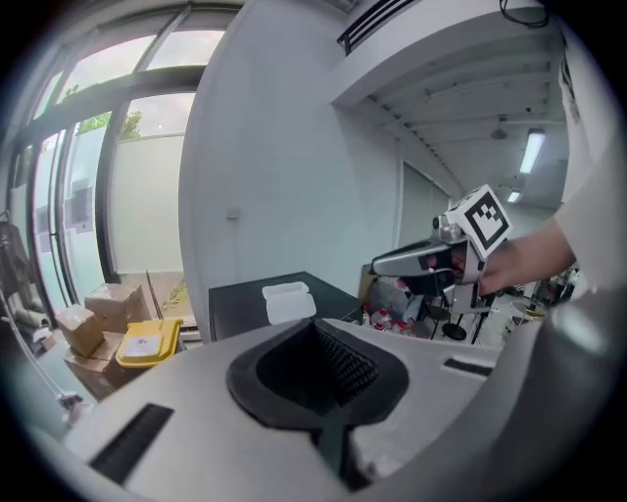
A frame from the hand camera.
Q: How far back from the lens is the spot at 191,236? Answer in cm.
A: 97.8 cm.
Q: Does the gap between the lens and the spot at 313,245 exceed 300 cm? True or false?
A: False.
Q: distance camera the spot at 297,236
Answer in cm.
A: 156.8 cm.
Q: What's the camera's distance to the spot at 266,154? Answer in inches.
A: 47.8 in.
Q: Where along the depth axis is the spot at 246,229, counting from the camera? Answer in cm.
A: 124.0 cm.
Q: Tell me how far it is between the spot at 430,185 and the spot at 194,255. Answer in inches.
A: 240.2 in.
